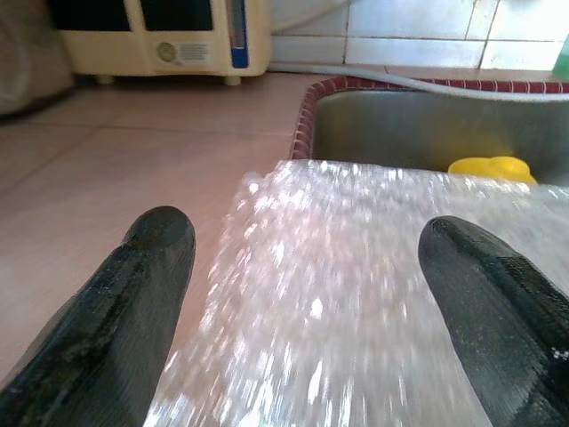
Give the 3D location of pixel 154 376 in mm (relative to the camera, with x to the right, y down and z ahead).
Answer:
(-27, 34, 74)

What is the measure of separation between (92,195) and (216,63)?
220mm

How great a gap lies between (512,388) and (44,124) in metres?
0.393

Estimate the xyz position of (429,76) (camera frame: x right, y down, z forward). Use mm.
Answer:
(198, -186, 475)

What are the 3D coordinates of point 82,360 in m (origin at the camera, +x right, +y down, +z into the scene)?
(-0.030, 0.022, 0.053)

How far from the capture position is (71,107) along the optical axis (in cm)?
37.0

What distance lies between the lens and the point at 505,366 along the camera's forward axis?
6.6 cm

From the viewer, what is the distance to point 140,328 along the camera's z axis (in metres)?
0.066

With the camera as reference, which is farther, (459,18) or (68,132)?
(459,18)

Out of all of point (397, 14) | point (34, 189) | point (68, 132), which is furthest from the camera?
point (397, 14)

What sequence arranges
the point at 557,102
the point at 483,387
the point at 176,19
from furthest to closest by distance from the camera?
the point at 557,102, the point at 176,19, the point at 483,387

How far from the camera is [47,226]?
207mm

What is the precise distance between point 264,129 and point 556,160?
16.39 inches

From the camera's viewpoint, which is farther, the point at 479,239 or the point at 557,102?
the point at 557,102

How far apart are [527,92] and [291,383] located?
1.676ft

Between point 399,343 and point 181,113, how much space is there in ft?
1.048

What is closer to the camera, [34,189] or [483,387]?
[483,387]

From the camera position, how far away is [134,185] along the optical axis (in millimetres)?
243

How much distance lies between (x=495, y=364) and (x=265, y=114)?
0.324m

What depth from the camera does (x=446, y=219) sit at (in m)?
0.097

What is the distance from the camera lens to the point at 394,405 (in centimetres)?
9.2

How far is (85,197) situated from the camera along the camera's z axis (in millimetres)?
231

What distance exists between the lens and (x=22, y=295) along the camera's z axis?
16.5 centimetres
